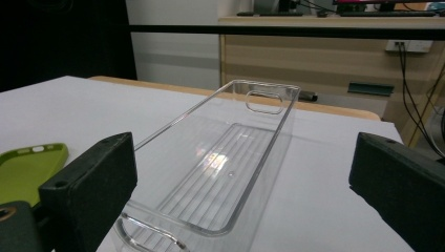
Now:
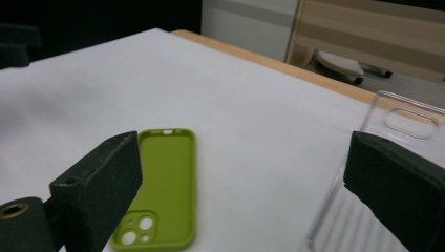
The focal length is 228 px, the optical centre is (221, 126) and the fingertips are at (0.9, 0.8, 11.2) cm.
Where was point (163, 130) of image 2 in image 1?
[32, 148]
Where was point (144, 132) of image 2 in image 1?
[8, 153]
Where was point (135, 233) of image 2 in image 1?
out of view
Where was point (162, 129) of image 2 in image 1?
[31, 147]
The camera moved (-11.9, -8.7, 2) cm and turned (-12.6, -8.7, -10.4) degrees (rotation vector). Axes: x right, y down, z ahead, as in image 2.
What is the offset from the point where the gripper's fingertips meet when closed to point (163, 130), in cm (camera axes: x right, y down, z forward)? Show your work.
In image 1: (32, 148)
Lens distortion: small
With the camera's turn undone = (32, 148) rotated by (12.6, 8.7, 10.4) degrees = (85, 69)
Disparity in x = 85 - 163 = -78 px
Pixels from centre = 85 - 221 = -136 px
Depth = (focal length · move right - pixels from centre · move ahead) / disparity = (228 · (-11.9) - (-136) · 2) / (-78) = (-2713.2 - (-272)) / (-78) = -2441.2 / (-78) = 31.3 cm
Right of the camera = (x - centre x) · depth / focal length = (163 - 221) · 31.3 / 228 = -8.0 cm
Down from the camera = (y - centre y) · depth / focal length = (130 - 126) · 31.3 / 228 = 0.5 cm
From the fingertips = (right, down, depth) - fingertips = (-8.0, 0.5, 31.3) - (0.9, 0.8, 11.2) = (-8.9, -0.3, 20.1) cm
Between the fingers? no
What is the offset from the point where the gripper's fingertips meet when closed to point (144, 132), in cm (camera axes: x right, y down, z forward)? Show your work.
In image 1: (8, 153)
Lens distortion: small
With the camera's turn undone = (8, 153) rotated by (12.6, 8.7, 10.4) degrees = (66, 70)
Disparity in x = 66 - 144 = -78 px
Pixels from centre = 66 - 221 = -155 px
Depth = (focal length · move right - pixels from centre · move ahead) / disparity = (228 · (-11.9) - (-155) · 2) / (-78) = (-2713.2 - (-310)) / (-78) = -2403.2 / (-78) = 30.8 cm
Right of the camera = (x - centre x) · depth / focal length = (144 - 221) · 30.8 / 228 = -10.4 cm
Down from the camera = (y - centre y) · depth / focal length = (132 - 126) · 30.8 / 228 = 0.8 cm
From the fingertips = (right, down, depth) - fingertips = (-10.4, 0.8, 30.8) - (0.9, 0.8, 11.2) = (-11.3, 0.0, 19.6) cm
Between the fingers? no
